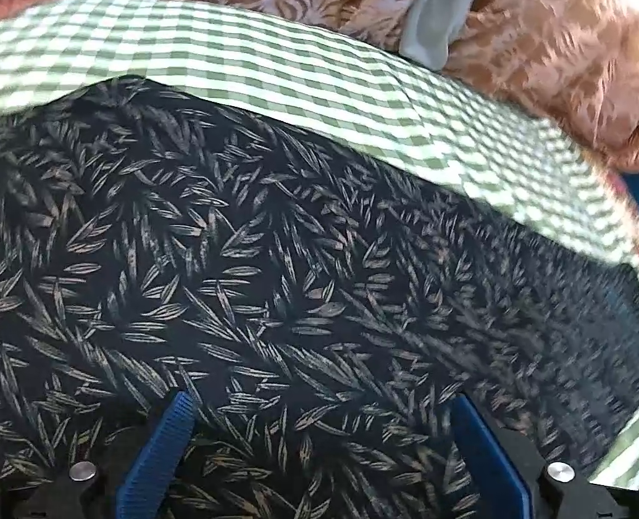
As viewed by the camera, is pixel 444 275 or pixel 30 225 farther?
pixel 444 275

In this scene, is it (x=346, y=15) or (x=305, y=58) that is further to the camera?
(x=346, y=15)

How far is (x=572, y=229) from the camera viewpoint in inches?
15.55

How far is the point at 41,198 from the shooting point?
0.387ft

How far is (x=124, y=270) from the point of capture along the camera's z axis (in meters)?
0.125

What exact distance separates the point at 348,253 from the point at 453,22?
0.396 metres

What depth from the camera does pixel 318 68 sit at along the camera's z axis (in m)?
0.320

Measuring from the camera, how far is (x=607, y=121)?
1.899 ft

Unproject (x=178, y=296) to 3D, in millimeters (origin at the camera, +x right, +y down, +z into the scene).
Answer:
(-50, 13, 129)

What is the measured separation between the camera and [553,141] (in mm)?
560

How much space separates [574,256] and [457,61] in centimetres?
32.2

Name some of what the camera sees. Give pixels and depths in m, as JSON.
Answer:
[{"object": "green checked cloth", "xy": [199, 45], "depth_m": 0.266}]

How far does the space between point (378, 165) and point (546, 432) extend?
6.73 inches

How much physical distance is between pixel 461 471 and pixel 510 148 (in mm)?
437

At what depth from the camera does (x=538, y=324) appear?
0.681ft

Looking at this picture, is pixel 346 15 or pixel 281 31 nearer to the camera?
pixel 281 31

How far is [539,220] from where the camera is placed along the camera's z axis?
13.96 inches

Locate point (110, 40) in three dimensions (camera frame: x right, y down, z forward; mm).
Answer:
(-163, -177, 231)
